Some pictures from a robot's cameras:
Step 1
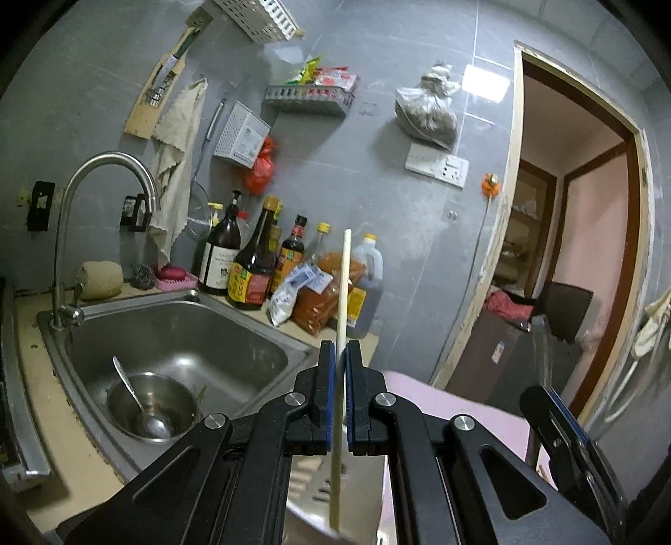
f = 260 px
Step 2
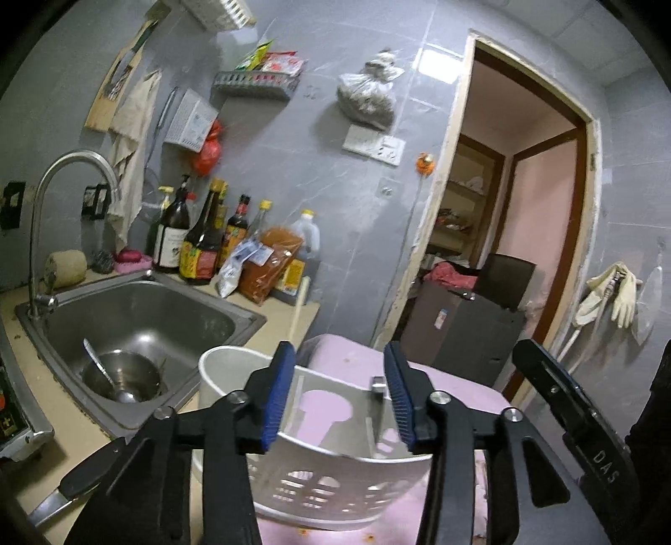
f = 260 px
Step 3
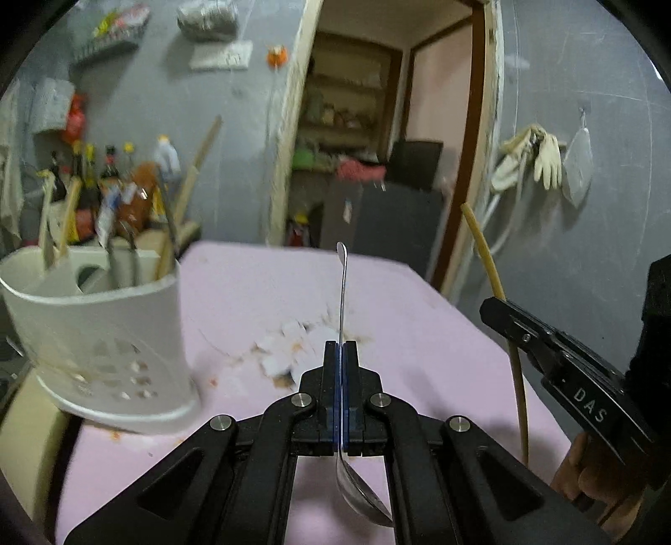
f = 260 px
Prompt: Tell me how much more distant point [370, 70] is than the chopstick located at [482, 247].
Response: Estimated 140.8 cm.

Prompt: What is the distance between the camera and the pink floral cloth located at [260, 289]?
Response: Maybe 36.7 cm.

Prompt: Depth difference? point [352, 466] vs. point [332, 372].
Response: Estimated 5.9 cm.

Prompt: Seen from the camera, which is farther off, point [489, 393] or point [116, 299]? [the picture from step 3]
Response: Point [489, 393] is more distant.

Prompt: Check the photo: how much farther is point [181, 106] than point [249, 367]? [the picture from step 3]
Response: Approximately 25.4 cm.

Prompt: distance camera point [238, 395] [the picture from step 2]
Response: Its depth is about 7.7 cm.

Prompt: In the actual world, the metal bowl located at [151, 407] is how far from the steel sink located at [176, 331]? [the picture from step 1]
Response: Close to 19.3 cm.

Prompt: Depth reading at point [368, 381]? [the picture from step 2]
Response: It's 42.5 cm away.

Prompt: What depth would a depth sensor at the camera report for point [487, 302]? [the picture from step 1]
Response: Roughly 160.4 cm.

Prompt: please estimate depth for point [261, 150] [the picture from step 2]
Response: About 70.0 cm.

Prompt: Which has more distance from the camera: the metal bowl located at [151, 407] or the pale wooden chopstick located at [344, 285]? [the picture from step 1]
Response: Looks like the metal bowl.

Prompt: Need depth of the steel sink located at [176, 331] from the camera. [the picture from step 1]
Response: That's 49.0 cm.

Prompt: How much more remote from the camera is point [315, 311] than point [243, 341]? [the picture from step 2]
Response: By about 27.0 cm.

